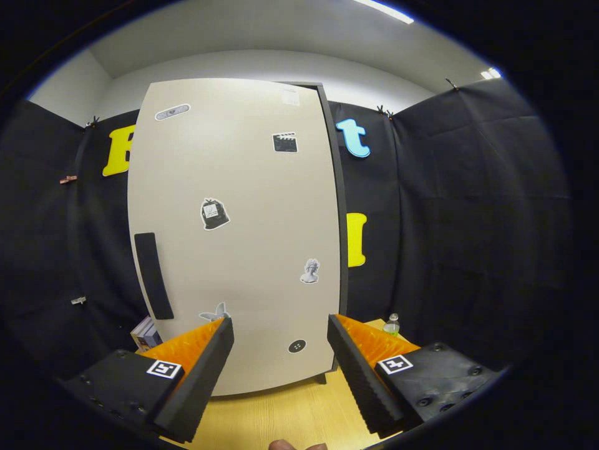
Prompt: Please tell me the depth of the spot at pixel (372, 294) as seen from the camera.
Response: approximately 1.041 m

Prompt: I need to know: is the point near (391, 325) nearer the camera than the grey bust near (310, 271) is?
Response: no

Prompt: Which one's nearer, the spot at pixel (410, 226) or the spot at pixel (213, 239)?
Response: the spot at pixel (213, 239)

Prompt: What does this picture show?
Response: A fisheye view past two black and orange gripper jaws shows a pale cabinet-like door decorated with stickers, with black curtains and colourful letters behind it.

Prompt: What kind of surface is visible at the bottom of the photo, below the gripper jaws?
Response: A light wood-look surface

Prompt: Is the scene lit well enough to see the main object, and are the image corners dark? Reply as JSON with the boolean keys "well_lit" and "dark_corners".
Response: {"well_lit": true, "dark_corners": true}

